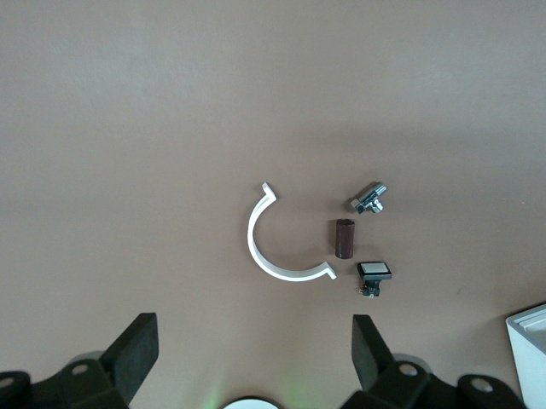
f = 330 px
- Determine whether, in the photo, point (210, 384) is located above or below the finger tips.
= below
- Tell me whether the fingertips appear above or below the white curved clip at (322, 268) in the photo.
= below
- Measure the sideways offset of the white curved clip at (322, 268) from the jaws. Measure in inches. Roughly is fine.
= right by 4
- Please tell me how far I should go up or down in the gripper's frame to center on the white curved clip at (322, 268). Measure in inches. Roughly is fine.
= down by 3
